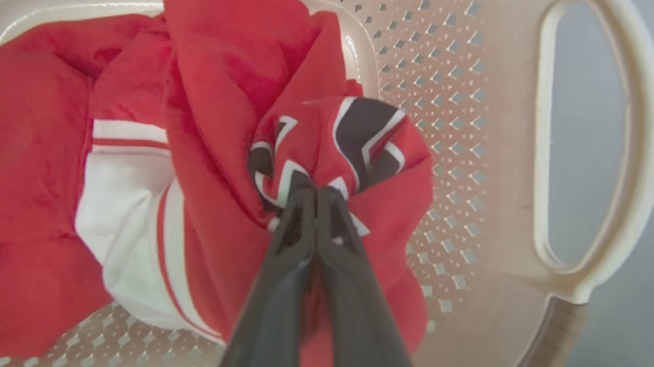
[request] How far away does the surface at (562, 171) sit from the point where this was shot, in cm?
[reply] 31.6 centimeters.
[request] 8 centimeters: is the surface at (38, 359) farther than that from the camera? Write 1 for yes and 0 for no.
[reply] 1
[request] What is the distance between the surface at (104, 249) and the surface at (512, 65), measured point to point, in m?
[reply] 0.201 meters.
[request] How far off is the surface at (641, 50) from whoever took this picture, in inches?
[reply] 4.7 inches.
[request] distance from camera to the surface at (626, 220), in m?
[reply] 0.127 meters.
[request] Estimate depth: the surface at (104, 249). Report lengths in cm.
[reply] 16.4 centimeters.
